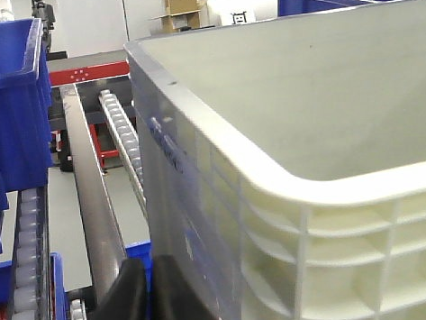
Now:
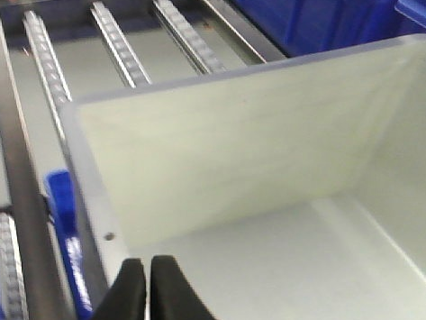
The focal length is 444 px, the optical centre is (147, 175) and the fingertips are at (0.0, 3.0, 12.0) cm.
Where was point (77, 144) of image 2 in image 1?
[141, 58]
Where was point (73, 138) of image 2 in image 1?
[138, 56]
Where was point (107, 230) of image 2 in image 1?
[170, 81]
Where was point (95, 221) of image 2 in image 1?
[157, 81]
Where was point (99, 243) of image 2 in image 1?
[164, 90]
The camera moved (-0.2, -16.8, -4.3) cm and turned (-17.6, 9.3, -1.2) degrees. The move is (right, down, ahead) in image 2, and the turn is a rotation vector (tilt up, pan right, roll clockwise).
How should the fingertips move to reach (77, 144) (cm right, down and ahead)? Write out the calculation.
Same point in image 1: (141, 58)
Lens distortion: small
With the camera's turn undone = (141, 58) rotated by (17.6, -9.3, 1.2) degrees = (66, -111)
Parallax in y = -111 − 144 = -255 px
Pixels from centre = -111 − 175 = -286 px
Depth = (focal length × move down − pixels from centre × move ahead) / parallax = (444 × (-16.8) − (-286) × (-4.3)) / (-255) = (-7459.2 − 1229.8) / (-255) = -8689 / (-255) = 34.1 cm
Right of the camera = (x − centre x) × depth / focal length = (77 − 147) × 34.1 / 444 = -5.4 cm
Down from the camera = (y − centre y) × depth / focal length = (144 − 175) × 34.1 / 444 = -2.4 cm
From the fingertips = (right, down, depth) − fingertips = (-5.4, -2.4, 34.1) − (0.0, 3.0, 12.0) = (-5.4, -5.4, 22.1) cm
Between the fingers? no
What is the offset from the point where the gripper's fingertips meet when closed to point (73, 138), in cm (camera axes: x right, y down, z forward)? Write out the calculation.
Same point in image 1: (138, 56)
Lens distortion: small
With the camera's turn undone = (138, 56) rotated by (17.6, -9.3, 1.2) degrees = (62, -114)
Parallax in y = -114 − 138 = -252 px
Pixels from centre = -114 − 175 = -289 px
Depth = (focal length × move down − pixels from centre × move ahead) / parallax = (444 × (-16.8) − (-289) × (-4.3)) / (-252) = (-7459.2 − 1242.7) / (-252) = -8701.9 / (-252) = 34.5 cm
Right of the camera = (x − centre x) × depth / focal length = (73 − 147) × 34.5 / 444 = -5.8 cm
Down from the camera = (y − centre y) × depth / focal length = (138 − 175) × 34.5 / 444 = -2.9 cm
From the fingertips = (right, down, depth) − fingertips = (-5.8, -2.9, 34.5) − (0.0, 3.0, 12.0) = (-5.8, -5.9, 22.5) cm
Between the fingers? no
